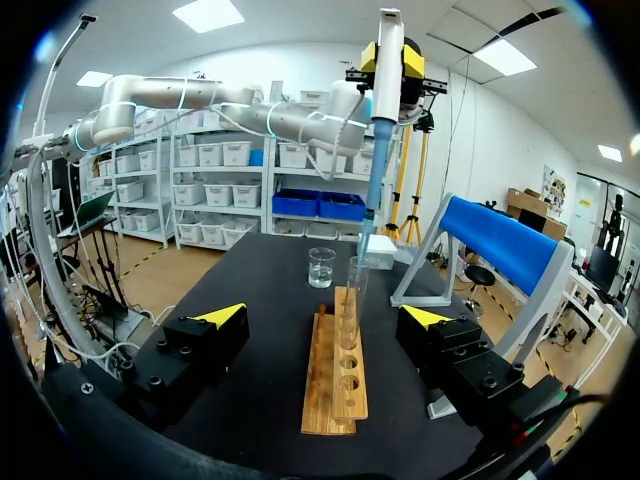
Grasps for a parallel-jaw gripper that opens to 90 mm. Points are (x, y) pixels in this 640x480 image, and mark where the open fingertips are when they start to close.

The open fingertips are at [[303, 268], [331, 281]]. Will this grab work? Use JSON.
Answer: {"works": false, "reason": "slips"}

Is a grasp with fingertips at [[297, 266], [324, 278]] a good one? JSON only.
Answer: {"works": false, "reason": "misses"}

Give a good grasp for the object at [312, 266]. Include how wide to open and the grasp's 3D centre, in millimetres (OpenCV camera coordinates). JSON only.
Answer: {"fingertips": [[304, 262], [337, 265]], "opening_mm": 82, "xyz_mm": [-8, 73, 515]}

